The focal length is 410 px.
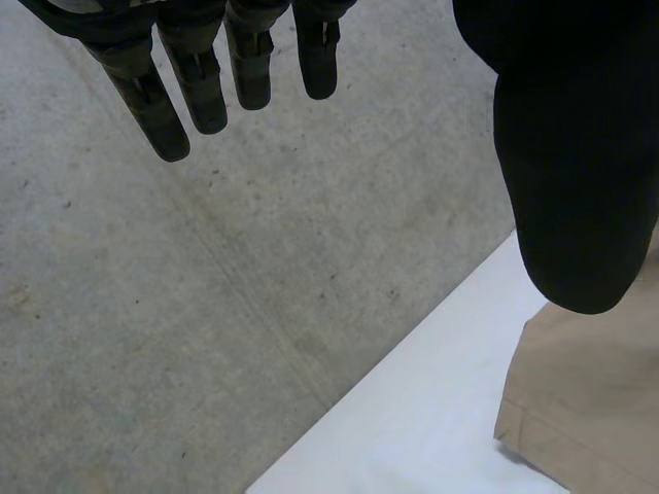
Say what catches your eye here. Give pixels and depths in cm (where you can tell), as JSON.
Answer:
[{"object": "grey concrete wall", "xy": [206, 288], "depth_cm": 62.6}, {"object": "garment", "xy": [593, 412]}]

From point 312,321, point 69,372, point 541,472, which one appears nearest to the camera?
point 541,472

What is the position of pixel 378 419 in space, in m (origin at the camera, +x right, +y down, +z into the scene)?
(0.062, 0.219, 0.521)

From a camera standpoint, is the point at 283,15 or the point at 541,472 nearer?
the point at 541,472

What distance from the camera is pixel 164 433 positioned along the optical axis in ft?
1.86

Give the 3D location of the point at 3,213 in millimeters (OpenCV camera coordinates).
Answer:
(-449, -51, 549)

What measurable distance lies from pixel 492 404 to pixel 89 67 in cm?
73.3

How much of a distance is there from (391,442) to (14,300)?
52.0 centimetres

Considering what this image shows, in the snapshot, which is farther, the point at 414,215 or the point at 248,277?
the point at 414,215

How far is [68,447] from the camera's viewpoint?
52.6 centimetres

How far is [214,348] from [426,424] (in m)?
0.33

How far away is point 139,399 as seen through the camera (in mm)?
565

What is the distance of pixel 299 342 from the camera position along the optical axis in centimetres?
66.2

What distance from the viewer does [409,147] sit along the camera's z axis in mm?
816

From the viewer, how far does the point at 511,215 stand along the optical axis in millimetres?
881

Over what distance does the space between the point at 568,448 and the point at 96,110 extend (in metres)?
0.72

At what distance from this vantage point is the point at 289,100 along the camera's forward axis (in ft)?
2.43

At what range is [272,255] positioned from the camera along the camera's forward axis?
674mm
